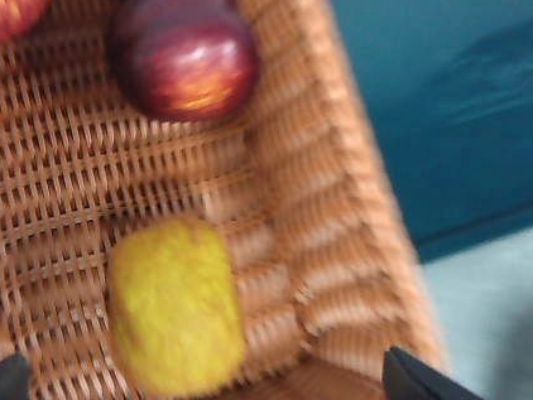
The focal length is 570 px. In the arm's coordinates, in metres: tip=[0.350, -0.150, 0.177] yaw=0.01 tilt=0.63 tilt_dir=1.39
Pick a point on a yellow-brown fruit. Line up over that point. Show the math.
Yellow-brown fruit: pixel (173, 304)
Where the gripper would land: (178, 372)
Gap right in the picture ≈ -0.002 m
Gap up in the picture ≈ 0.024 m
Picture right, in the arm's axes = (cos(yaw), sin(yaw)) = (cos(0.01), sin(0.01)) = (1.000, 0.010)
Picture up, in the arm's axes = (-sin(yaw), cos(yaw)) = (-0.010, 1.000)
Move = gap right × picture right + gap up × picture up = -0.002 × (1.000, 0.010) + 0.024 × (-0.010, 1.000) = (-0.002, 0.024) m
Target = tip + move = (0.350, -0.150) + (-0.002, 0.024) = (0.348, -0.126) m
Length of the move = √((-0.002)² + 0.024²) = 0.024 m
Lined up already (within 0.02 m)? 0.024 ≥ 0.02, so no
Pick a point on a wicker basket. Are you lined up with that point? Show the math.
Wicker basket: pixel (299, 241)
Where the gripper would land: (178, 372)
Gap right in the picture ≈ 0.058 m
Gap up in the picture ≈ 0.057 m
Picture right, in the arm's axes = (cos(yaw), sin(yaw)) = (cos(0.01), sin(0.01)) = (1.000, 0.010)
Picture up, in the arm's axes = (-sin(yaw), cos(yaw)) = (-0.010, 1.000)
Move = gap right × picture right + gap up × picture up = 0.058 × (1.000, 0.010) + 0.057 × (-0.010, 1.000) = (0.057, 0.058) m
Target = tip + move = (0.350, -0.150) + (0.057, 0.058) = (0.407, -0.092) m
Length of the move = √(0.057² + 0.058²) = 0.081 m
Lined up (within 0.02 m)? 0.081 ≥ 0.02, so no
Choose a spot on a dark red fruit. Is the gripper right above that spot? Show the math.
Dark red fruit: pixel (183, 46)
Where the gripper would land: (178, 372)
Gap right in the picture ≈ 0.000 m
Gap up in the picture ≈ 0.125 m
Picture right, in the arm's axes = (cos(yaw), sin(yaw)) = (cos(0.01), sin(0.01)) = (1.000, 0.010)
Picture up, in the arm's axes = (-sin(yaw), cos(yaw)) = (-0.010, 1.000)
Move = gap right × picture right + gap up × picture up = 0.000 × (1.000, 0.010) + 0.125 × (-0.010, 1.000) = (-0.001, 0.125) m
Target = tip + move = (0.350, -0.150) + (-0.001, 0.125) = (0.349, -0.025) m
Length of the move = √((-0.001)² + 0.125²) = 0.125 m
Lined up (within 0.02 m)? 0.125 ≥ 0.02, so no
